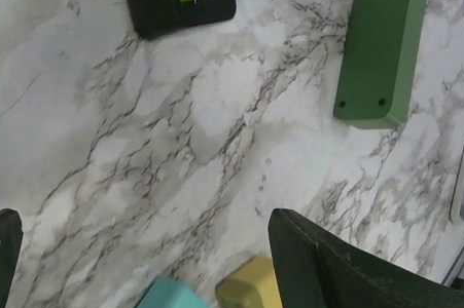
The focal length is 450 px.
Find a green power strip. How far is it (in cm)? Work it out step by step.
Location: (378, 70)
Opposite edges: (348, 28), (419, 39)
Size in the image = √((419 − 348)² + (39 − 28)²) = 72 px
Real size ≈ 5.3 cm
Distance = focal length × real size ÷ size in the image = 450 × 5.3 ÷ 72 = 33.1 cm
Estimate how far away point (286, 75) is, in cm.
31.9
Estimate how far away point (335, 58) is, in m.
0.35
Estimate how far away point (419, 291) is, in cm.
8.0
